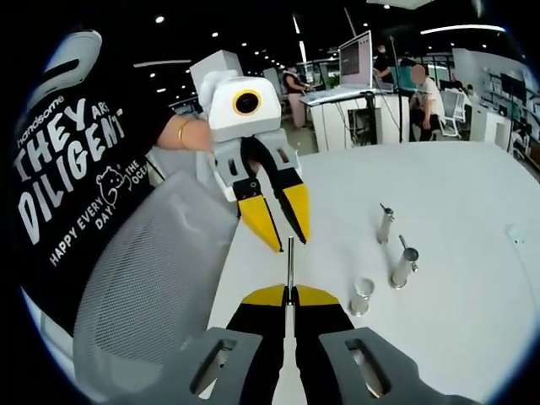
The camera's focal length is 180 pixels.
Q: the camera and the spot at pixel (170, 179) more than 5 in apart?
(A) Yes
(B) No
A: A
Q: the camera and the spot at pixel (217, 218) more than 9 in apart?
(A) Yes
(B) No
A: A
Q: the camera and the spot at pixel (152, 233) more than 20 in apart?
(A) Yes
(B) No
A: B
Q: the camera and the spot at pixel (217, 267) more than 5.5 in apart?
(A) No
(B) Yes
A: B
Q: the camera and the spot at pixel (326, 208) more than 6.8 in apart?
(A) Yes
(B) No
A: A
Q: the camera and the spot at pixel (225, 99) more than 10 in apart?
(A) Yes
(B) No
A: B
